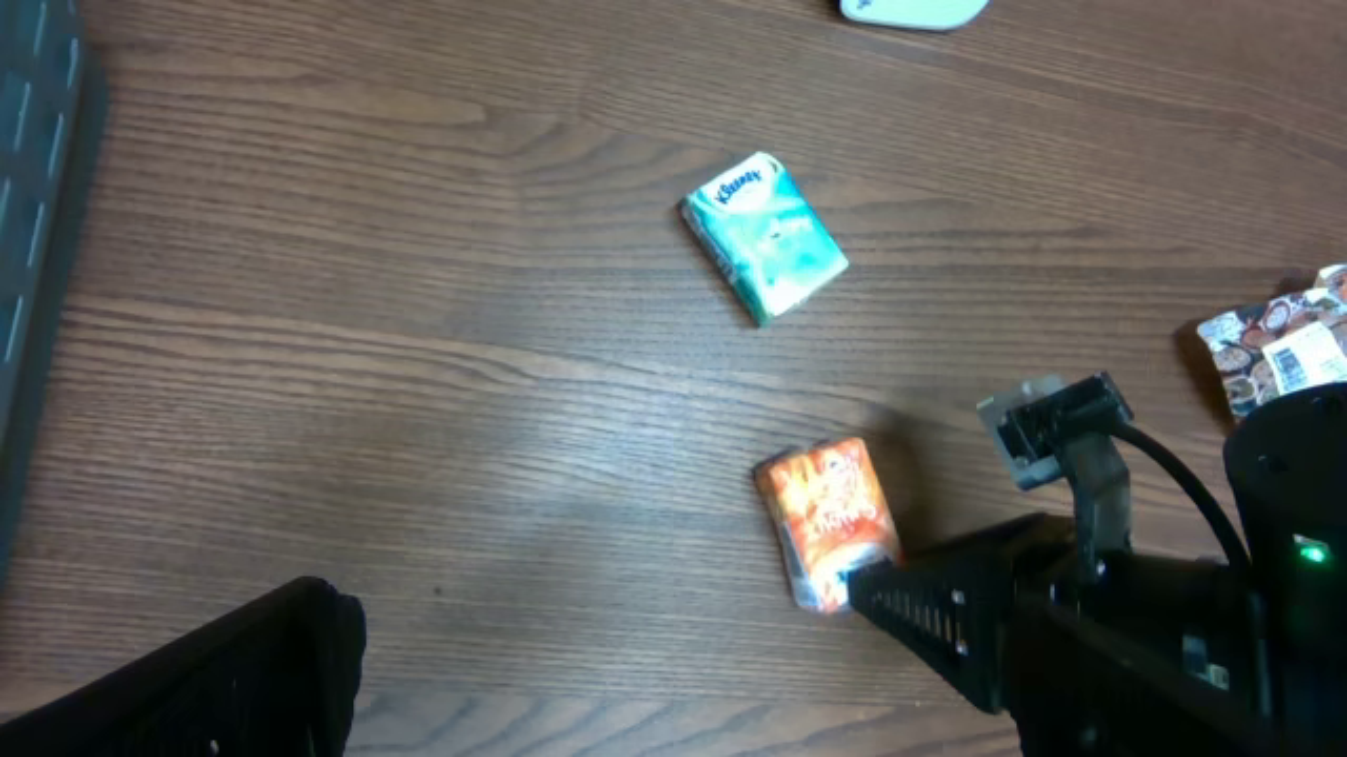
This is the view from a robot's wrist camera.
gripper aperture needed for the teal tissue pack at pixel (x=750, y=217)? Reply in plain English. The real-world width of the teal tissue pack at pixel (x=750, y=217) is close to 2.2 inches.
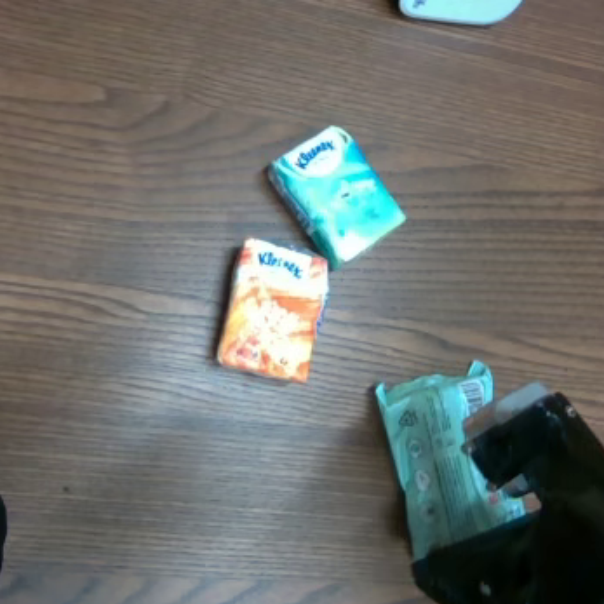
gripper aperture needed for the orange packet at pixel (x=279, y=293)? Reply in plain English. The real-world width of the orange packet at pixel (x=279, y=293) is close to 2.1 inches.
